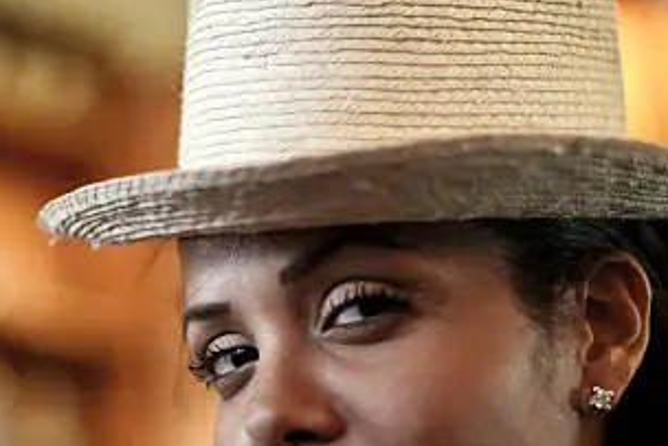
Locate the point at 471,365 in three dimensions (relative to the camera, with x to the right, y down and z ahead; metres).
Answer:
(0.08, 0.09, 1.04)

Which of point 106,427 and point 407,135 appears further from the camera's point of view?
point 106,427

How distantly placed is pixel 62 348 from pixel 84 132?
19.1 inches

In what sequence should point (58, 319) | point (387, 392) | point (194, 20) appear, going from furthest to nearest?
1. point (58, 319)
2. point (194, 20)
3. point (387, 392)

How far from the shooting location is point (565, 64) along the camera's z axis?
1174mm

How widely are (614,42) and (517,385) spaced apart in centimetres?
30

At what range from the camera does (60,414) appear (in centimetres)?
340

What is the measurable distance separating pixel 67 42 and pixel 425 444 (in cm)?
273

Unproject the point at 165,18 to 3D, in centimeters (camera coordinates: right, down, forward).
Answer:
(-43, -52, 421)

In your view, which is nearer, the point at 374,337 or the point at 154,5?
the point at 374,337

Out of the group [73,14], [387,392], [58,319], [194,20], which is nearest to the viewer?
[387,392]

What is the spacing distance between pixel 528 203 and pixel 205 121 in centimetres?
24

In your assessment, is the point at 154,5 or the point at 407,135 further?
the point at 154,5

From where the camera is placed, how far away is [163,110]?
11.7 ft

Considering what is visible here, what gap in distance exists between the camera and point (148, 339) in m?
3.44

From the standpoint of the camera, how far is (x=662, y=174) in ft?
3.66

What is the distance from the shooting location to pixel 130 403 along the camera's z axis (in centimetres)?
342

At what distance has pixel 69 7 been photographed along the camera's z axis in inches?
155

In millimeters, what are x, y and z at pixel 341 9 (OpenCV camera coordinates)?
(5, -145, 1140)

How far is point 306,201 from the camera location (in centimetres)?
103

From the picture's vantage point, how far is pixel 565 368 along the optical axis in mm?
1108

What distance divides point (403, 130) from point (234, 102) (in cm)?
12

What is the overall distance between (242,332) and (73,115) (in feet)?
8.48
